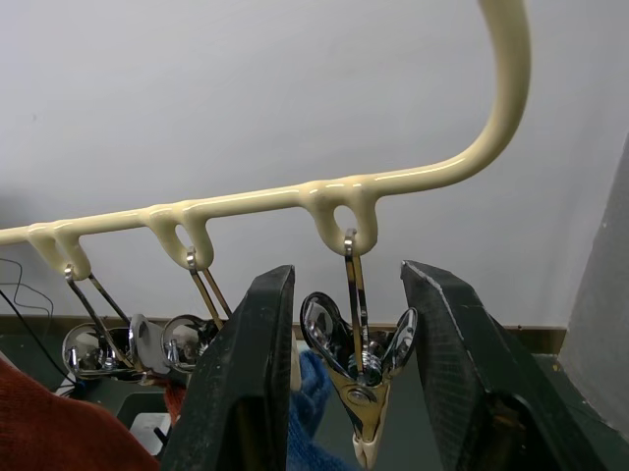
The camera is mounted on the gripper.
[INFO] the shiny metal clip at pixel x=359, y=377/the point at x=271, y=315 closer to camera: the point at x=271, y=315
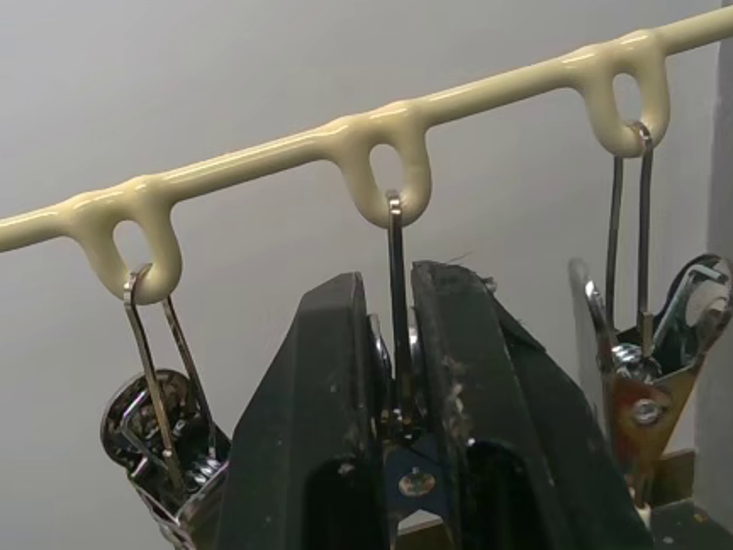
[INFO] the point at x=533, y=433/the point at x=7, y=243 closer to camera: the point at x=533, y=433
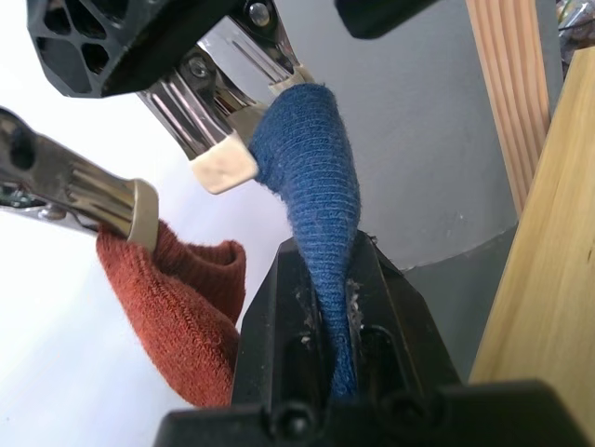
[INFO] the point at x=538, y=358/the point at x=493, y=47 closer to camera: the point at x=538, y=358
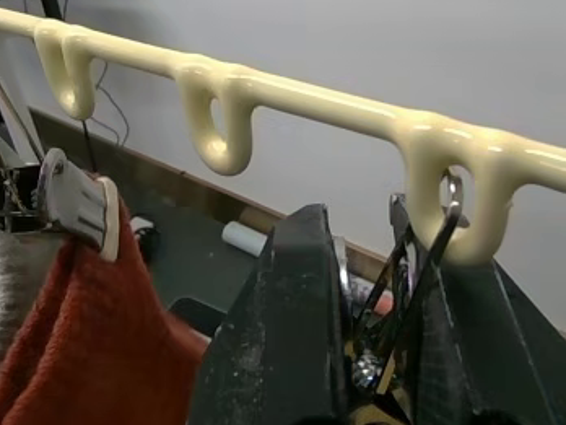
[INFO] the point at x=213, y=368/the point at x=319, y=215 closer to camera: the point at x=213, y=368
